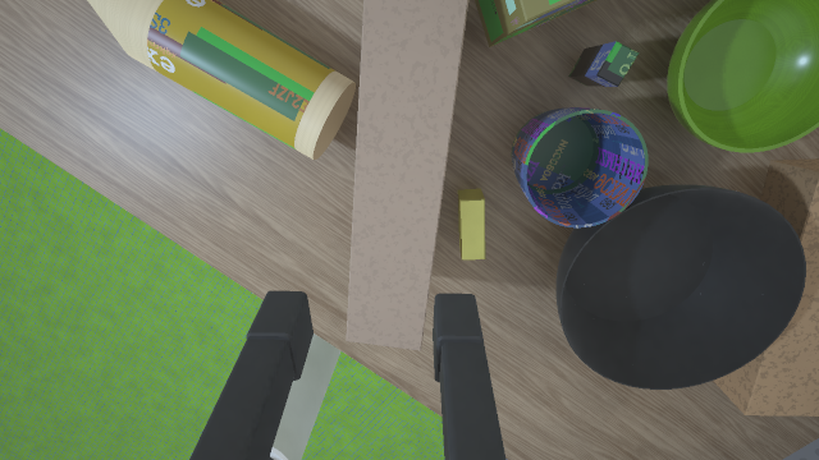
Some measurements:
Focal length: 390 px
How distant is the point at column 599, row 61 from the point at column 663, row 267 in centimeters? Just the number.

20

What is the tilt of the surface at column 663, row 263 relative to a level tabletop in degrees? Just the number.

0

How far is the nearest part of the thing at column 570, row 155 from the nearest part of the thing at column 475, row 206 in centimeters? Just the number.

3

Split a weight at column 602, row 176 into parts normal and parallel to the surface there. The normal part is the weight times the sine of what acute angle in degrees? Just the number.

5

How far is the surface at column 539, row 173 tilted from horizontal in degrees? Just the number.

0

